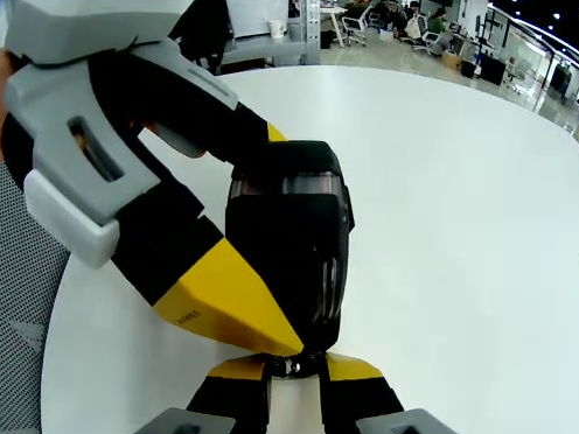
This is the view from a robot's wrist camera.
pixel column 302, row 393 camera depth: 105 millimeters.
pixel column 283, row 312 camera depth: 80 millimeters.
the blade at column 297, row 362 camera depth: 103 millimeters.
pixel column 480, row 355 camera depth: 103 millimeters.
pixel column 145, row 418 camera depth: 91 millimeters.
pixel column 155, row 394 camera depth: 102 millimeters.
